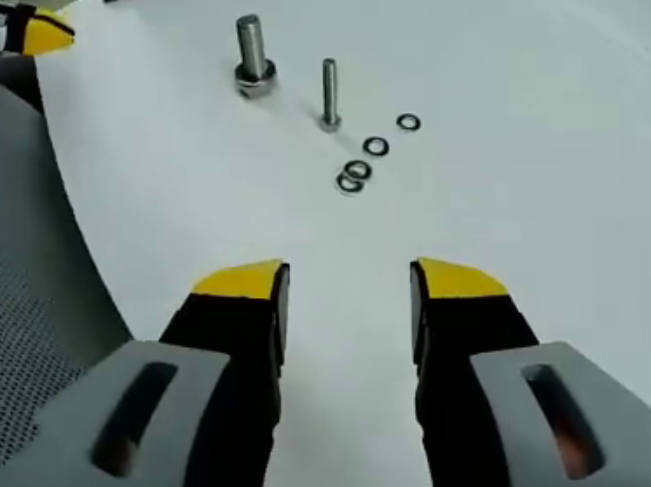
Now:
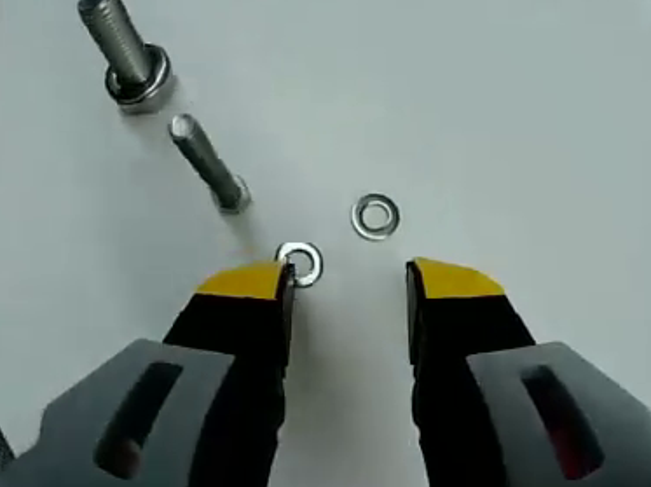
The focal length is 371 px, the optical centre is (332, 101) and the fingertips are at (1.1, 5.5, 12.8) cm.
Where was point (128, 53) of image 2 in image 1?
[256, 55]
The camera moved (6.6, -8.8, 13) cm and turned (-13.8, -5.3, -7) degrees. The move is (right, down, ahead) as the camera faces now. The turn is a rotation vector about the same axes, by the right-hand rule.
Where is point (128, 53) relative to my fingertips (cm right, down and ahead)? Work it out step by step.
Same point in image 1: (256, 55)
Lens distortion: too large to triangulate
Depth ≈ 14.6 cm
Right of the camera ≈ -9.1 cm
Down from the camera ≈ -2.2 cm
Offset = (right, down, depth) - fingertips = (-9.1, -2.2, 14.6) - (1.1, 5.5, 12.8) = (-10.2, -7.7, 1.8) cm
Would the fingertips close on that exact spot? no
